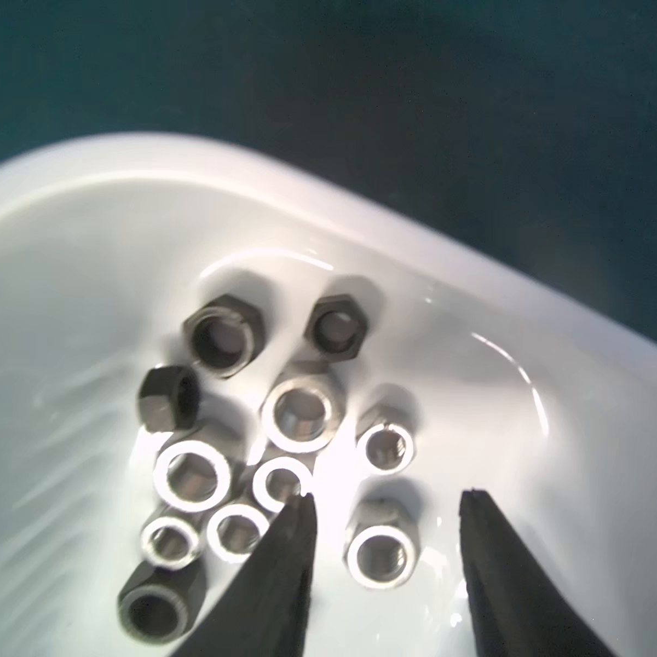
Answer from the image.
Estimate how far the dull black nut at 169,393 sits to the left or right of the gripper tips. Use inches. Positive means left.
+2.6
In image space from the wrist cam, does the gripper go up or down toward the silver nut at 381,553?
down
Using the camera on my hand, how far up or down is the dull black nut at 169,393 from where I point, in inches? Positive means down.
-0.9
how much further forward from the gripper tips to the dull black nut at 169,393
Use inches.
1.0
How much farther forward along the gripper's pointing direction is the silver nut at 381,553 than the fingertips, in inches?
0.8
